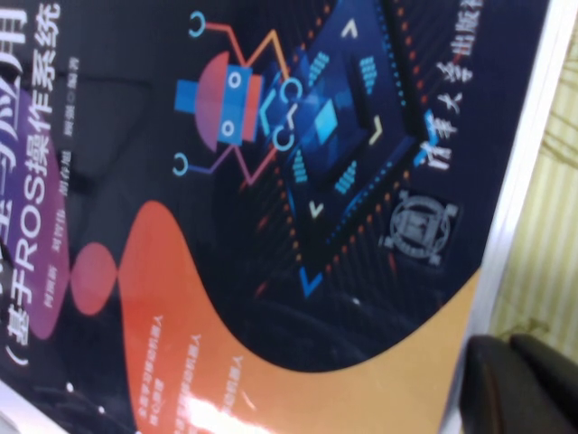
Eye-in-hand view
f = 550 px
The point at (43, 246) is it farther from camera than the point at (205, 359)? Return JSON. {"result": true}
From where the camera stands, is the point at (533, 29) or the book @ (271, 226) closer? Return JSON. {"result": "point at (533, 29)"}
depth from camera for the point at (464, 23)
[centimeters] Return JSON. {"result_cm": 11.0}
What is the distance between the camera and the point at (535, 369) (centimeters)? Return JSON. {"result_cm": 9.9}
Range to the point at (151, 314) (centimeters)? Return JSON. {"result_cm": 16.5}
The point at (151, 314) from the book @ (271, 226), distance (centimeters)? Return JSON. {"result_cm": 5.2}
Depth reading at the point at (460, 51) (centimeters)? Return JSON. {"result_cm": 11.1}
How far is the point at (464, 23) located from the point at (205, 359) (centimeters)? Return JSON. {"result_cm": 10.7}
